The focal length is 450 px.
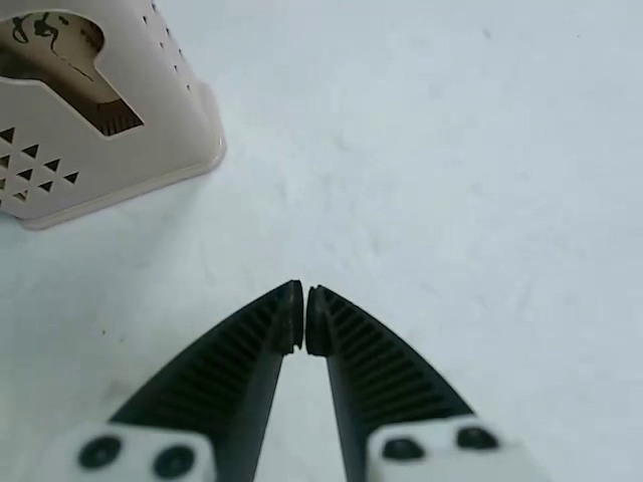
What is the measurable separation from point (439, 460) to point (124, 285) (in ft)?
0.80

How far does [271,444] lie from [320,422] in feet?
0.09

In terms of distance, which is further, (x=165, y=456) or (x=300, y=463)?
(x=300, y=463)

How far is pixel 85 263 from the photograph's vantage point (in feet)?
0.91

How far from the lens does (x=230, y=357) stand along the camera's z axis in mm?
102

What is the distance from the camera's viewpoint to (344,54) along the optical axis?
1.002ft

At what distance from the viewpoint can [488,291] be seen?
23.9 cm

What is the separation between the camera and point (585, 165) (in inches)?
10.03

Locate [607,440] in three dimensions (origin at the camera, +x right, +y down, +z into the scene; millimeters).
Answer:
(127, 92, 208)

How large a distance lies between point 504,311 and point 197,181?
19.7 cm

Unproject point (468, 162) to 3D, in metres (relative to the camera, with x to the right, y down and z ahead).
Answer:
(0.080, -0.046, 0.265)

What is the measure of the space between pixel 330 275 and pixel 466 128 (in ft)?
0.40

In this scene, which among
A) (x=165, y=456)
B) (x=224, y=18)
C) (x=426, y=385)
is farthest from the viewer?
(x=224, y=18)

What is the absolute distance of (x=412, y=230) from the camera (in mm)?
256

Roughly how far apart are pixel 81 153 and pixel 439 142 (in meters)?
0.20

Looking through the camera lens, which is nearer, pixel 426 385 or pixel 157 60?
pixel 426 385

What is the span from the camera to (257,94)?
0.998 ft

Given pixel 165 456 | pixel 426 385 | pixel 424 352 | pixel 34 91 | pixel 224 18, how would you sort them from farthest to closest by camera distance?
1. pixel 224 18
2. pixel 424 352
3. pixel 34 91
4. pixel 426 385
5. pixel 165 456

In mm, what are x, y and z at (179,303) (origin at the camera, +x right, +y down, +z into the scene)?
(-88, 36, 261)

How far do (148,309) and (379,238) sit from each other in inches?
5.49

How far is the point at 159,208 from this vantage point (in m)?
0.28

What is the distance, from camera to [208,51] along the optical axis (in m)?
0.32

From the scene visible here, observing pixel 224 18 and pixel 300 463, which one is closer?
pixel 300 463
